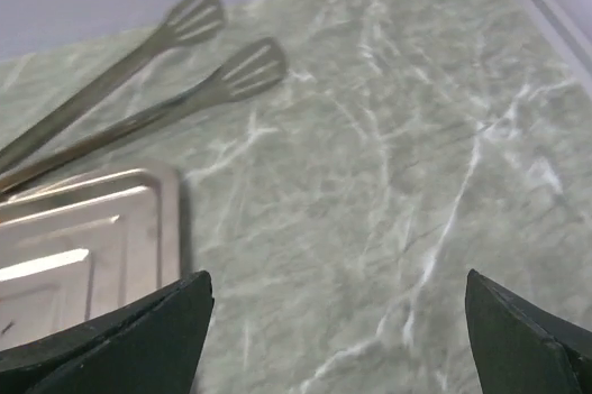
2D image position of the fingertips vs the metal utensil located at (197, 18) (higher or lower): Lower.
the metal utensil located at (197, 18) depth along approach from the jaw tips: 37.0 centimeters.
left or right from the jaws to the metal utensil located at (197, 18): Left.
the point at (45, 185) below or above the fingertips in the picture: Above.
